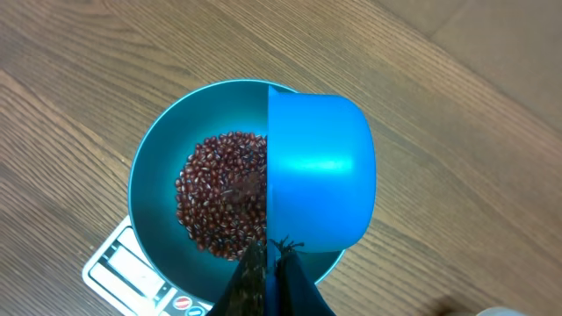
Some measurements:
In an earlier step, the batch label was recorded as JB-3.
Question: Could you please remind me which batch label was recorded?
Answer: JB-3

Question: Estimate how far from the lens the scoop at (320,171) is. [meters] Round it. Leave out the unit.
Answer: 0.10

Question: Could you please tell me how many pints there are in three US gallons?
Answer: 24 pints

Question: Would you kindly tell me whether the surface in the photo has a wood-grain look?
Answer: Yes, it does

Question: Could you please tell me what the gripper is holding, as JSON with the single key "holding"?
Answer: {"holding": "bright blue scoop"}

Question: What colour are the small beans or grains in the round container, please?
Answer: Dark reddish brown

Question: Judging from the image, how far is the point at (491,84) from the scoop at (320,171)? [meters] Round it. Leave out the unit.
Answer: 0.43

